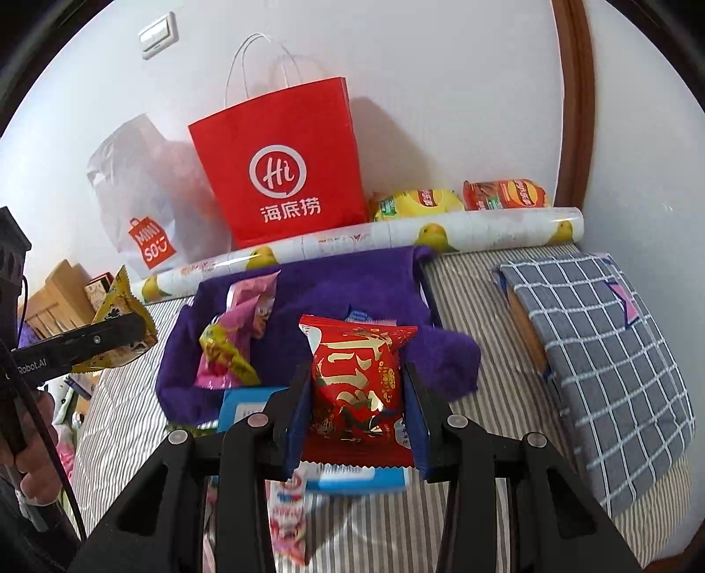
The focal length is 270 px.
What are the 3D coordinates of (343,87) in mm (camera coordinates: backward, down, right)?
(-267, -269, -19)

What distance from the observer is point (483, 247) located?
381 mm

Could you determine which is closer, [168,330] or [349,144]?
[349,144]

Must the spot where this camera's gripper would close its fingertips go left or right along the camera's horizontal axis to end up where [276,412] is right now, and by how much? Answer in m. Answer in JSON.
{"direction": "left", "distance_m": 0.028}

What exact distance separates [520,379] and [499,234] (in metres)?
0.221

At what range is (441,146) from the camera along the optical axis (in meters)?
0.438

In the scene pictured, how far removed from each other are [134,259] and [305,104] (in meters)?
0.425

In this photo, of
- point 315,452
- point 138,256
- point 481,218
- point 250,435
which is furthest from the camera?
point 138,256

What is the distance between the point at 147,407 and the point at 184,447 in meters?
0.341

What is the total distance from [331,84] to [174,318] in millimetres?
438

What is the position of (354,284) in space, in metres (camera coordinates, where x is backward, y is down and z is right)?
(-0.371, -0.022, -0.005)

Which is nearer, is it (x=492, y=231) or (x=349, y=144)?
(x=349, y=144)

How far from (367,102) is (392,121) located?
5.8cm

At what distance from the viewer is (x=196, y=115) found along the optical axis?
1.167 ft

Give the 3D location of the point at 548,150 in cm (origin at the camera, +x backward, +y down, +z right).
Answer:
(-41.7, -32.5, 41.4)

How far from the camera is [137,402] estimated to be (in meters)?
0.279

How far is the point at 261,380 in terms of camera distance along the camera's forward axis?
28.4 cm

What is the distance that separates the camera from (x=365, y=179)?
18.97 inches

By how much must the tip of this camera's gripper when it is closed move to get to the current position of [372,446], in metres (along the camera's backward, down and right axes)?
(0.032, 0.022, 0.005)

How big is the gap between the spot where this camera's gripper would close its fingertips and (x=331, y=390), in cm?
3.1

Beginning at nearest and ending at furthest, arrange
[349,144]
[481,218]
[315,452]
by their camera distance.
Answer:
[315,452] → [349,144] → [481,218]

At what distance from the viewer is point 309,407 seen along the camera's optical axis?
0.325ft

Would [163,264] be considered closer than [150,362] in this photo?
No

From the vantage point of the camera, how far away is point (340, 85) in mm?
263

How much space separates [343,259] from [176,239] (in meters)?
0.287

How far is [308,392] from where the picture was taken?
0.099m

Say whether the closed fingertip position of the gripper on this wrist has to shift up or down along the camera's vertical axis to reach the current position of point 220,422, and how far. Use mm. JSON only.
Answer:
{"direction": "down", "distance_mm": 68}
